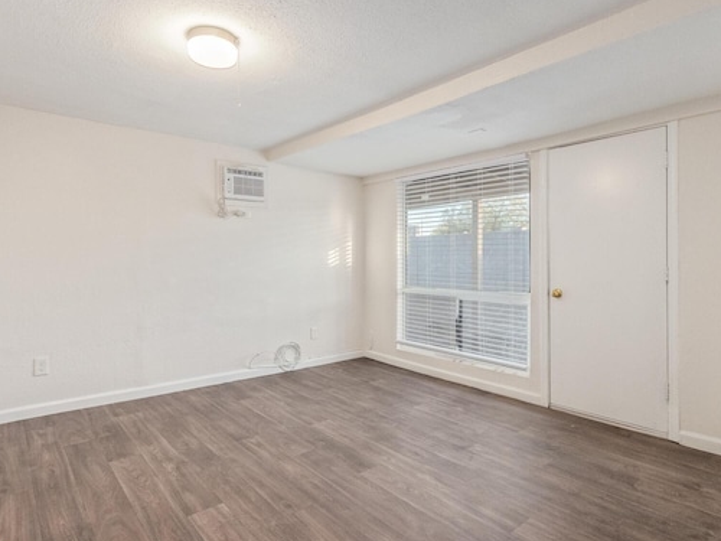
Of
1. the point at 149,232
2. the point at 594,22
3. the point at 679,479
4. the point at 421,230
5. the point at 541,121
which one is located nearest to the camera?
the point at 594,22

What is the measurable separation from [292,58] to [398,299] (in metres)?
3.04

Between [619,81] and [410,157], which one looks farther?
[410,157]

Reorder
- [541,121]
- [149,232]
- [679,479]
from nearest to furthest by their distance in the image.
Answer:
[679,479], [541,121], [149,232]

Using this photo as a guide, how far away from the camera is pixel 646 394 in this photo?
2.87 m

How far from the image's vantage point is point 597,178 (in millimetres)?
3090

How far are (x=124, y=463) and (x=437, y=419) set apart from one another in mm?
2096

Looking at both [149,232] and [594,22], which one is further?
[149,232]

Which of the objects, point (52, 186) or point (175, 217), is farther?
point (175, 217)

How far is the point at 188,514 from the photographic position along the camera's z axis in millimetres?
1903

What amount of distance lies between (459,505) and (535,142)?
281cm

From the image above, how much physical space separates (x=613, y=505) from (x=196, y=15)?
3.05 m

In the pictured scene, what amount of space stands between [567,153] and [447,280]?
5.34 feet

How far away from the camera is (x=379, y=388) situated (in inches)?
152

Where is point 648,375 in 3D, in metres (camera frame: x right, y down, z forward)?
(2.00, 0.73, 2.86)

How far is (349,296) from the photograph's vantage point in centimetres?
503

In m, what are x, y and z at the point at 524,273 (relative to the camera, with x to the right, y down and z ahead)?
(1.44, 0.03, 3.62)

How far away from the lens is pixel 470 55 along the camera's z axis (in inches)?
87.5

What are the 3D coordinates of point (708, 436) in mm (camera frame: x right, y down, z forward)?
(2197, 1046, 2607)

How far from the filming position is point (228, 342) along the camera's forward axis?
404 cm

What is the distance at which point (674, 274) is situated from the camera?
2.73 meters

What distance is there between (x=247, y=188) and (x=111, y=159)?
3.86ft

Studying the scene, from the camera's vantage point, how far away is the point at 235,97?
280 cm
